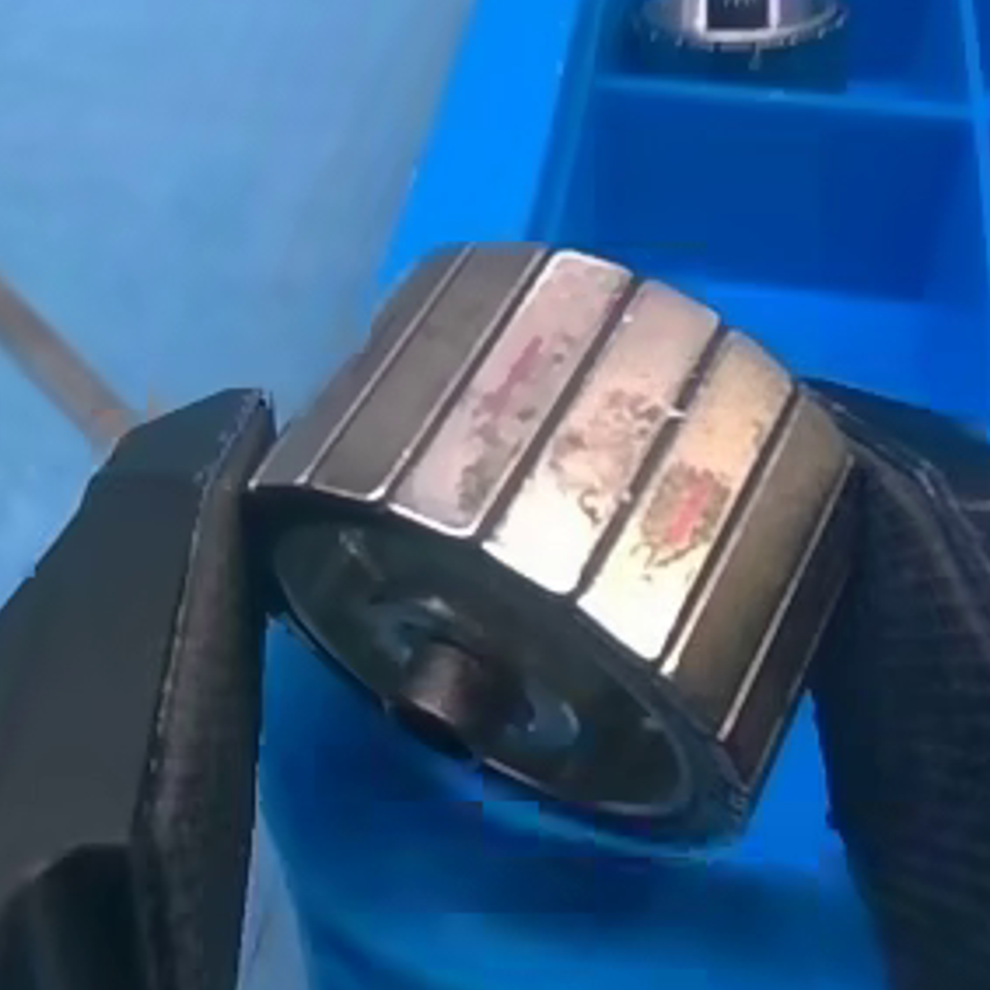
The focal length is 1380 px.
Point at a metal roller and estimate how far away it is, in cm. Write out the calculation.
Pixel: (554, 515)
Edge pixels: (319, 400), (813, 647)
Size in the image = sqrt((813 - 319)^2 + (647 - 400)^2) = 552 px
True size: about 3.2 cm
Depth = focal length * true size / size in the image = 1380 * 3.2 / 552 = 8.0 cm
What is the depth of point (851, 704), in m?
0.08
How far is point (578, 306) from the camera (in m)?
0.09
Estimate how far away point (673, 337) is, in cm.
8.2
